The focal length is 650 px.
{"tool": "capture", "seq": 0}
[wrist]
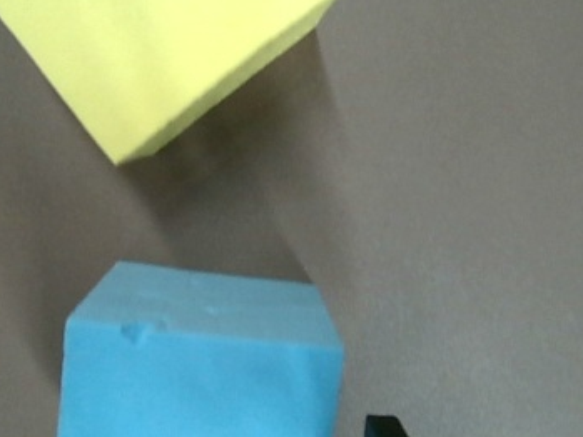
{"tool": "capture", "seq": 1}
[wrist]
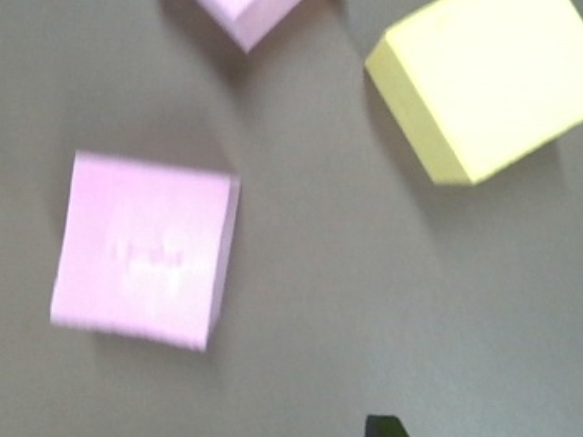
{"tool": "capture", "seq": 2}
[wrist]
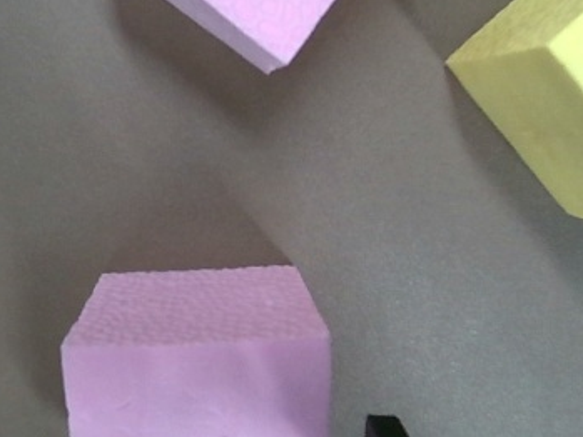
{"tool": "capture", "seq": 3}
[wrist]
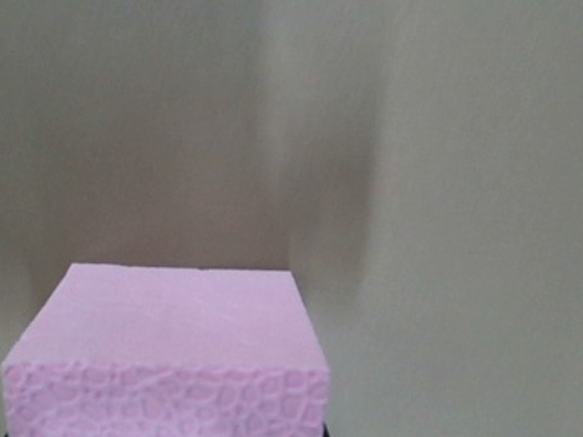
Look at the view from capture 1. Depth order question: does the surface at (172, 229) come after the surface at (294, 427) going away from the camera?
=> Nope
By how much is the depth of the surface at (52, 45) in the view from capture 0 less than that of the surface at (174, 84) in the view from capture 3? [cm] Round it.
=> 4 cm
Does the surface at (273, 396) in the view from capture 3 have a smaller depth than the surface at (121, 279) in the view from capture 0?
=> Yep
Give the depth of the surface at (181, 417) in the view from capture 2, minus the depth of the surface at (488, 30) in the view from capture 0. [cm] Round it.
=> -5 cm
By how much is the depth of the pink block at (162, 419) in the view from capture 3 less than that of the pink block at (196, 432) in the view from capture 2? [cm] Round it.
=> 3 cm
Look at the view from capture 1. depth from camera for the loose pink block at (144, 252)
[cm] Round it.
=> 24 cm
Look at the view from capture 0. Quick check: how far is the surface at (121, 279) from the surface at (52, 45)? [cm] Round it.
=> 7 cm
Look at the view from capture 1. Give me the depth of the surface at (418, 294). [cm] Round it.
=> 30 cm
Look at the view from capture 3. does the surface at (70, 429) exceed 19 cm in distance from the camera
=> Nope
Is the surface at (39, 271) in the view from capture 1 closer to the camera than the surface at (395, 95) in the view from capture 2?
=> Nope
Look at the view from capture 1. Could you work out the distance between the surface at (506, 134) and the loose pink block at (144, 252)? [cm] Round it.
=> 14 cm
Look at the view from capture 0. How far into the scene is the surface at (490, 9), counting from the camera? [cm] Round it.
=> 19 cm
